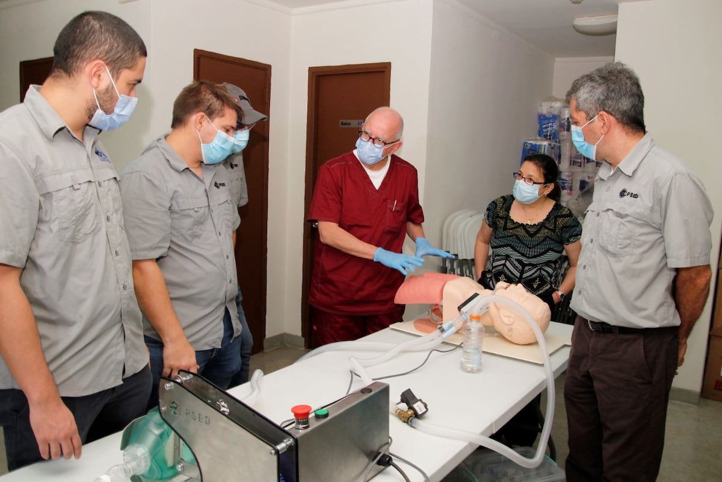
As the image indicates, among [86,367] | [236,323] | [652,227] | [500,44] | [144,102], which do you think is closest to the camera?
[86,367]

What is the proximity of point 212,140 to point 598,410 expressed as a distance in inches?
62.4

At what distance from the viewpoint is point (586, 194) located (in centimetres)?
448

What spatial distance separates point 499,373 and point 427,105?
7.24 feet

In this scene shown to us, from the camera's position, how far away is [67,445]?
120 cm

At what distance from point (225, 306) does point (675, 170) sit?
151 centimetres

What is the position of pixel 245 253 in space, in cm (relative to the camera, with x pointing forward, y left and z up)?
(395, 80, -8)

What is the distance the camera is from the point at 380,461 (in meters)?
1.24

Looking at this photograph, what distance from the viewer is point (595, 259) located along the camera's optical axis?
1854 millimetres

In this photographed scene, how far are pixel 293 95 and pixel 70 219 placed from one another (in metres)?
2.98

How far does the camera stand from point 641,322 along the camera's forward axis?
174 centimetres

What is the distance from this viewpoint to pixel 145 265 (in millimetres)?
1705

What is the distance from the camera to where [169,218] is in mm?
1787

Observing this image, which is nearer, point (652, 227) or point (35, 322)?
point (35, 322)

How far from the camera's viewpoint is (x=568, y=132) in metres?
4.72

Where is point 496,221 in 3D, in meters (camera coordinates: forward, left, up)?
(2.73, -0.65, 0.09)

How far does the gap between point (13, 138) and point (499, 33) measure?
3938mm

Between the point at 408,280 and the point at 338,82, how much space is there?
2.12 meters

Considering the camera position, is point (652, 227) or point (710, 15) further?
point (710, 15)

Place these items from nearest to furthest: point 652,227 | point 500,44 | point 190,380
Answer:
1. point 190,380
2. point 652,227
3. point 500,44

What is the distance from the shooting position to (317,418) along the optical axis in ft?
3.60

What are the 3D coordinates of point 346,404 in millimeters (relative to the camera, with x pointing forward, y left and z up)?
(1164, 30, -332)

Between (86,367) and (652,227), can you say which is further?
(652,227)
